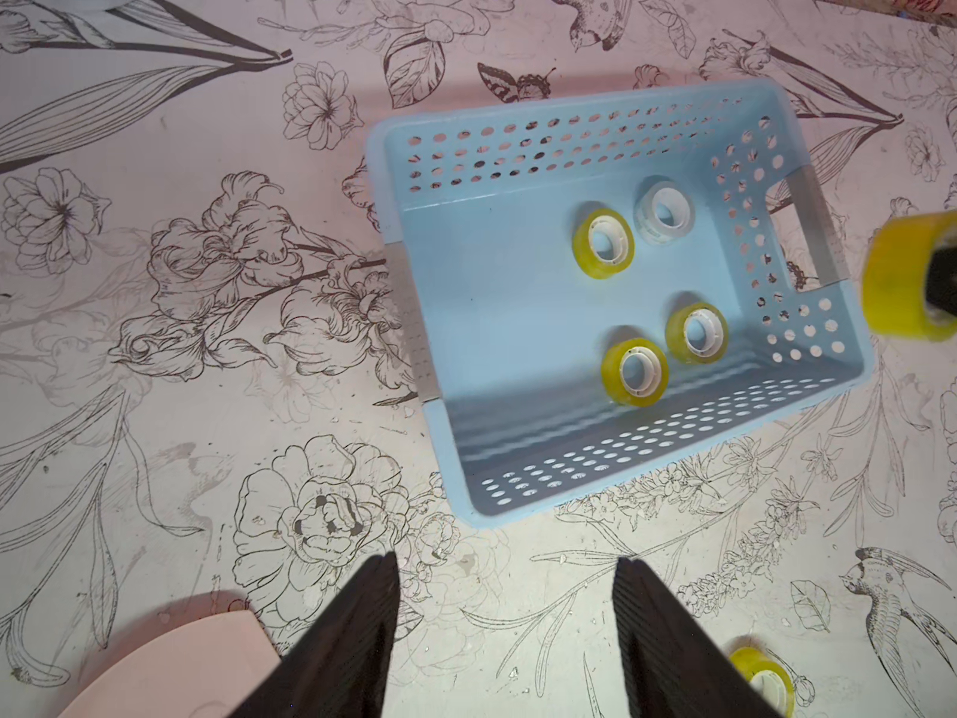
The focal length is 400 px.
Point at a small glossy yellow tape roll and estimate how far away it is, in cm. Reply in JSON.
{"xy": [606, 220], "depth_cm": 31.3}
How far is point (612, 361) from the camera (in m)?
0.302
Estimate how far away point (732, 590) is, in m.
0.312
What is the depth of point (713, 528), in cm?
31.6
